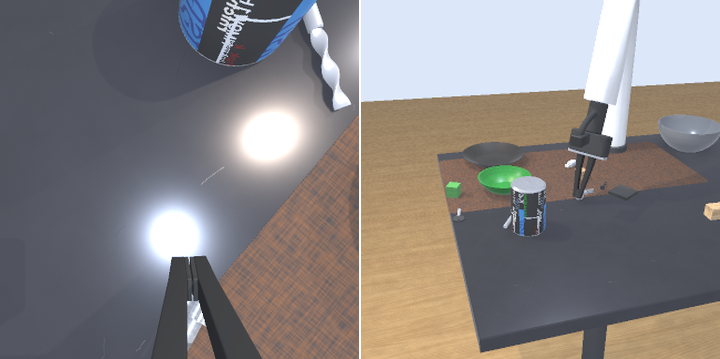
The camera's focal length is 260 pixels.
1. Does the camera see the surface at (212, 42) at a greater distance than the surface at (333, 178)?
No
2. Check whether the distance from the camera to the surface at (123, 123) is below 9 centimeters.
No
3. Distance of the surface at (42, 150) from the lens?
16.0 centimeters or so.
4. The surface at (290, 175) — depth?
The depth is 17.4 centimeters.
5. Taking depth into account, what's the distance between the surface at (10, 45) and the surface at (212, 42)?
About 13.2 centimeters.
